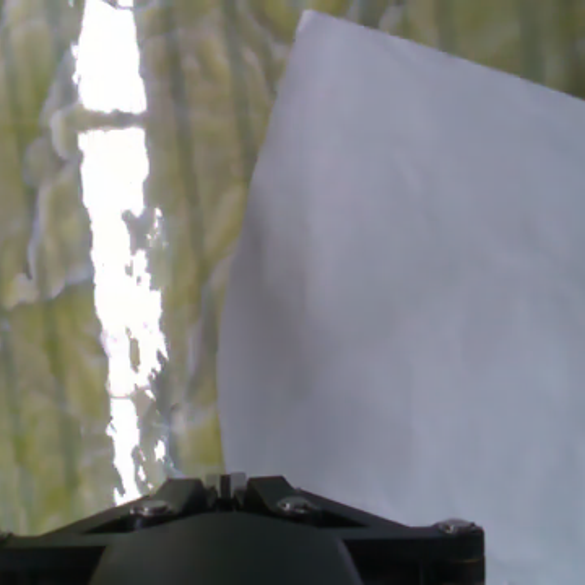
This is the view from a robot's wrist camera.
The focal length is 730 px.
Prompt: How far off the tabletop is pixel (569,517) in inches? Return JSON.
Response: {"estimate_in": 3.0}

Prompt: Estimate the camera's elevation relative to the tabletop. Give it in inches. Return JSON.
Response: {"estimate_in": 16.2}

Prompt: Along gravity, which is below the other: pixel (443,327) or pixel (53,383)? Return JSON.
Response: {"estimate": "pixel (53,383)"}

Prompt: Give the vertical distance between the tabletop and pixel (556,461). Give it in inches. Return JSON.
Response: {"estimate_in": 2.9}

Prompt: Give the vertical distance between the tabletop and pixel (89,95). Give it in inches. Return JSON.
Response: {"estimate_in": 0.0}

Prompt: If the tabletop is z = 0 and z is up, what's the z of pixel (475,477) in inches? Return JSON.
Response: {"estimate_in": 3.2}

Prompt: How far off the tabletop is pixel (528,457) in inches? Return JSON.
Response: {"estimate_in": 3.0}

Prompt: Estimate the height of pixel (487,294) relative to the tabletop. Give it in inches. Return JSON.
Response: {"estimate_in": 2.7}

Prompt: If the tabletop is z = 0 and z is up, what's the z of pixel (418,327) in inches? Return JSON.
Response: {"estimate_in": 3.0}

